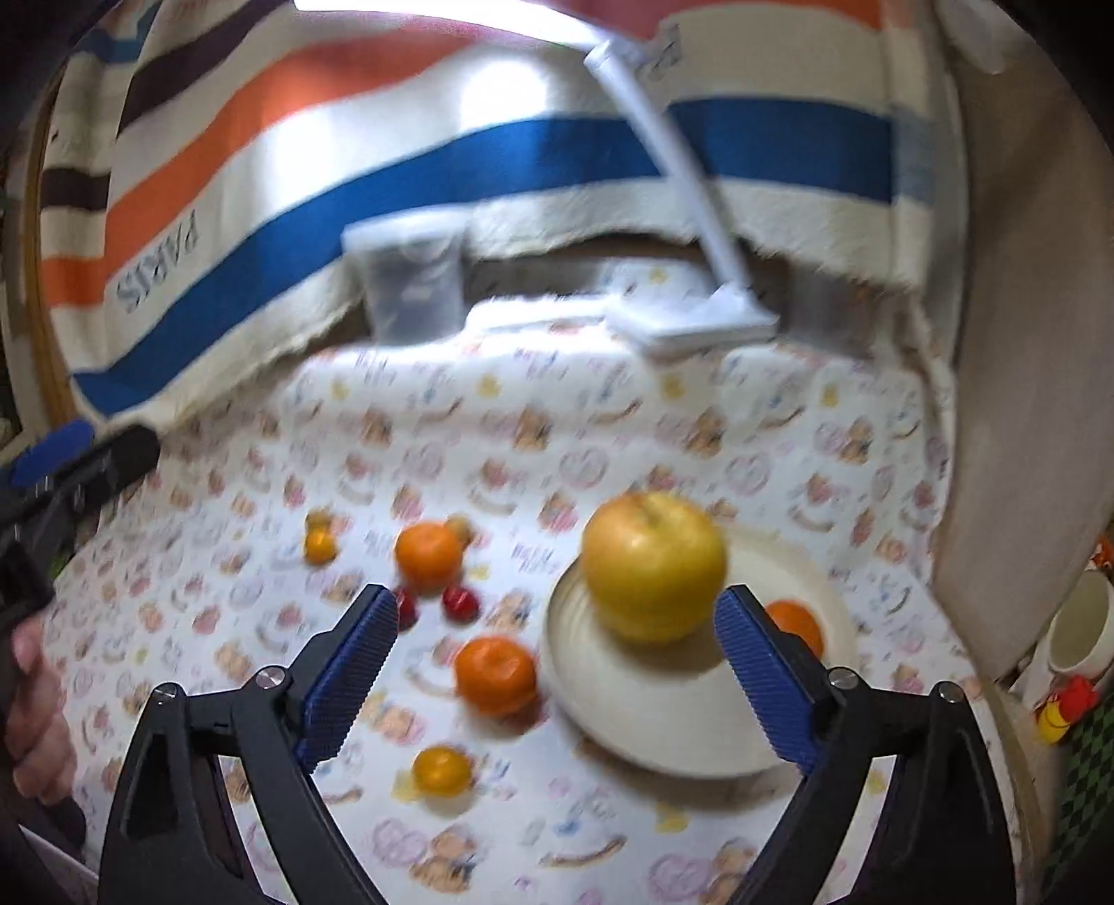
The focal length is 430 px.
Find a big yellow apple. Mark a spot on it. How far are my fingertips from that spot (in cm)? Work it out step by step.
Where the fingertips would meet: at (560, 587), depth ≈ 12.9 cm
Big yellow apple: at (652, 551), depth ≈ 21.2 cm
Ahead = object depth - fingertip depth = 21.2 - 12.9 = 8.3 cm
Right of the fingertips ≈ 4.7 cm
Down from the fingertips ≈ 0.5 cm
Distance = √(ahead² + right² + down²) = √(8.3² + 4.7² + 0.5²) = 9.6 cm
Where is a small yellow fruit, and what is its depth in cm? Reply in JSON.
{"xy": [443, 771], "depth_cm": 15.4}
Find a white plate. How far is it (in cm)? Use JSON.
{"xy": [670, 708], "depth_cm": 20.0}
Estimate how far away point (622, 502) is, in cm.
24.3
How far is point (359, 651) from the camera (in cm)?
8.2
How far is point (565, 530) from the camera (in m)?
0.338
